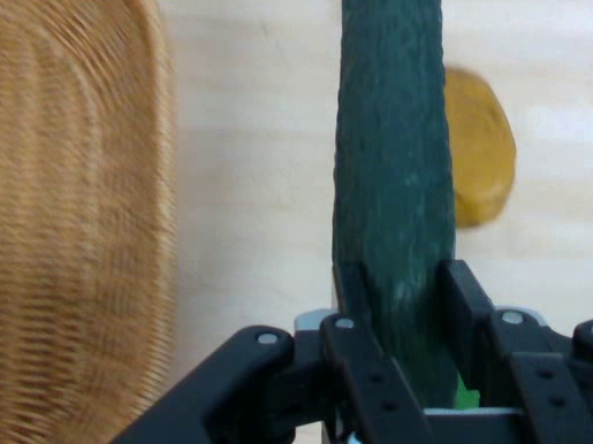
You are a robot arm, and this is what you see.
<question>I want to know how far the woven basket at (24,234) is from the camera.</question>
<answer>The woven basket at (24,234) sits about 36.9 cm away.</answer>
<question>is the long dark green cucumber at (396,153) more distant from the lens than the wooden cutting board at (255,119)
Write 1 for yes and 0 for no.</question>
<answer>0</answer>
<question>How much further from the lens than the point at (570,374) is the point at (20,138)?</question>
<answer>Something like 26.3 cm.</answer>
